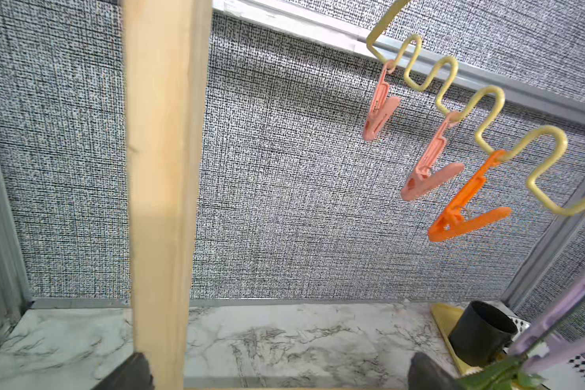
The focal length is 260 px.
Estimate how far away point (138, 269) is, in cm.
8.4
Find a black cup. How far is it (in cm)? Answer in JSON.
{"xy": [484, 329], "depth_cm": 48.9}
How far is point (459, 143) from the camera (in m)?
0.527
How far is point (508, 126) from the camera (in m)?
0.531
